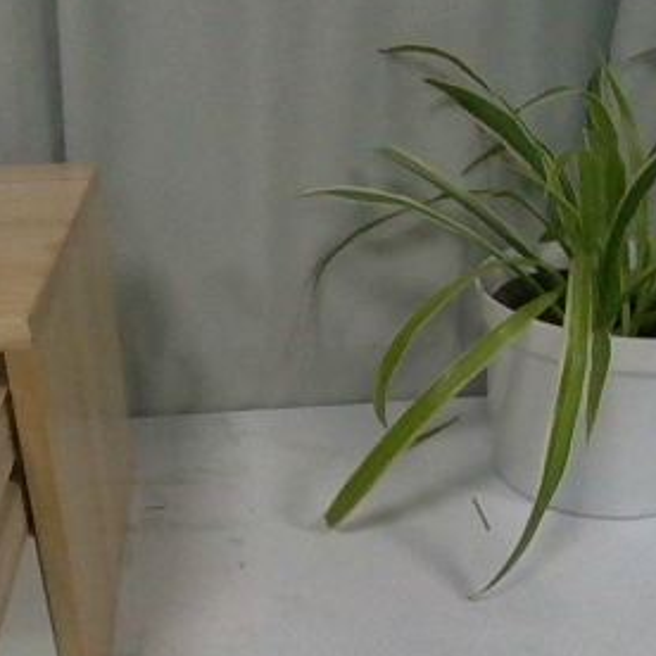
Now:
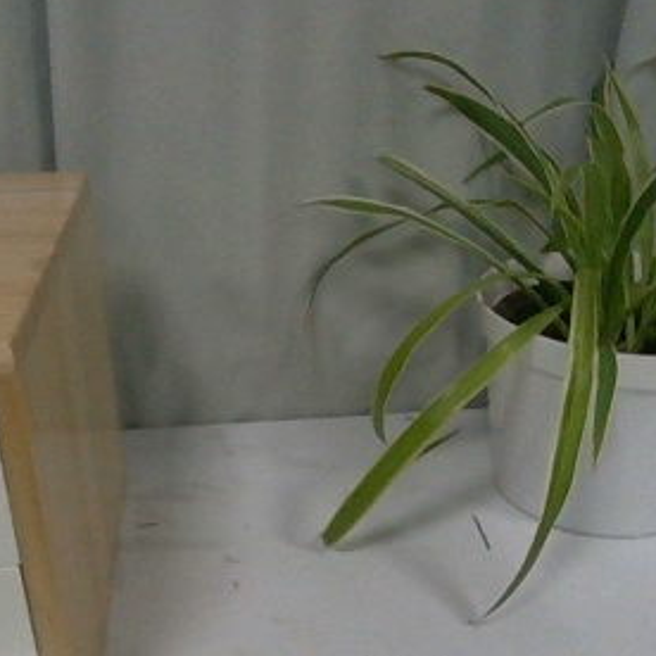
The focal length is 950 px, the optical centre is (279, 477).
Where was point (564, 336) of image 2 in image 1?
[560, 320]
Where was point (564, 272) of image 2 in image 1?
[561, 259]
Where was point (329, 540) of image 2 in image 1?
[331, 521]
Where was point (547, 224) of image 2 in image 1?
[544, 213]
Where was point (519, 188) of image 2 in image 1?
[516, 178]
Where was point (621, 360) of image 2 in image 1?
[615, 343]
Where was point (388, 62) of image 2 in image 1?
[388, 56]
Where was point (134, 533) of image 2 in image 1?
[141, 516]
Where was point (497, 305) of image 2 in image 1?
[496, 292]
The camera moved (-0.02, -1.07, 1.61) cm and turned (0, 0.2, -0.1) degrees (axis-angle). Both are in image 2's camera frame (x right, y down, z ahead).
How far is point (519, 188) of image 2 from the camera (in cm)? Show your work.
In image 1: (516, 178)
Lens distortion: small
Corrected for the turn = (516, 178) rotated by (0, -0.2, 0.1) degrees = (513, 179)
Disparity in y = 179 - 188 = -9 px, too small to triangulate
Depth ≈ 66.4 cm
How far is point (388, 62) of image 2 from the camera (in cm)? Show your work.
In image 1: (388, 56)
Lens distortion: small
Corrected for the turn = (388, 56) rotated by (0, -0.2, 0.1) degrees = (385, 56)
Disparity in y = 56 - 62 = -6 px, too small to triangulate
Depth ≈ 61.6 cm
